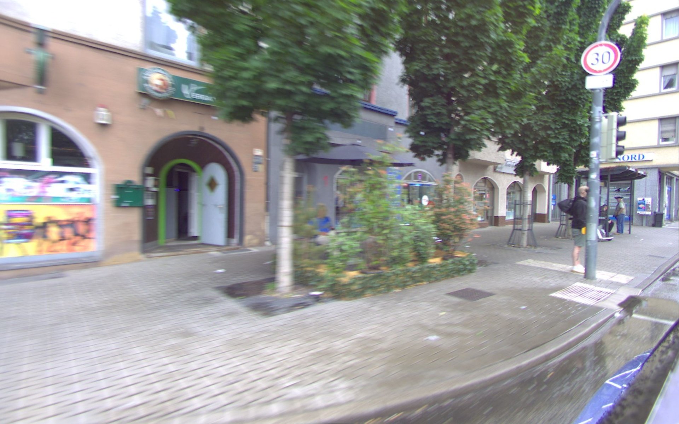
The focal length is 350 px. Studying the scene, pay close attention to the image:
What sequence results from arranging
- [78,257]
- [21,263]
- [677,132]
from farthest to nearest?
[677,132] → [78,257] → [21,263]

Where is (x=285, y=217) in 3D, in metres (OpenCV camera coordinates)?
(-0.76, 0.15, 5.39)

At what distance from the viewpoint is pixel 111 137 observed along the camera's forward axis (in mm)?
7244

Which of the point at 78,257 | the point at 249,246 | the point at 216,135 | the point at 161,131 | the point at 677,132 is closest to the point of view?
the point at 78,257

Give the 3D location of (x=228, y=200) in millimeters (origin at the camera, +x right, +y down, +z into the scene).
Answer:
(-2843, -204, 9361)

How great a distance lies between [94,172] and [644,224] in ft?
93.1

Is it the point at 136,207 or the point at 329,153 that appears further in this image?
the point at 136,207

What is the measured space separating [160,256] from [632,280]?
973cm

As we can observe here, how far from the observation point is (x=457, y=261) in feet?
21.9

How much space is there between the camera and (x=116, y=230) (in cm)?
735

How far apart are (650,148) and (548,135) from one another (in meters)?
17.1

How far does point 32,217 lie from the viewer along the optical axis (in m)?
6.64

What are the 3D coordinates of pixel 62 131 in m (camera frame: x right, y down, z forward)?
(-5.35, -1.44, 6.88)

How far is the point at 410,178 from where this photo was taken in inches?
537

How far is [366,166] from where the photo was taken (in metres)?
5.73

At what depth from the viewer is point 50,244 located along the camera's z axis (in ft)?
22.4

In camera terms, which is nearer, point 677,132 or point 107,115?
point 107,115

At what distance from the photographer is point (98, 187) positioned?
7135mm

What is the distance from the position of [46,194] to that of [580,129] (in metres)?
13.3

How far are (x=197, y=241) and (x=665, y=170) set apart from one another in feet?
90.6

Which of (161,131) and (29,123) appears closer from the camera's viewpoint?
(29,123)

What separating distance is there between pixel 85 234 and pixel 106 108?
2.51m

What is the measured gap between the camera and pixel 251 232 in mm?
9318
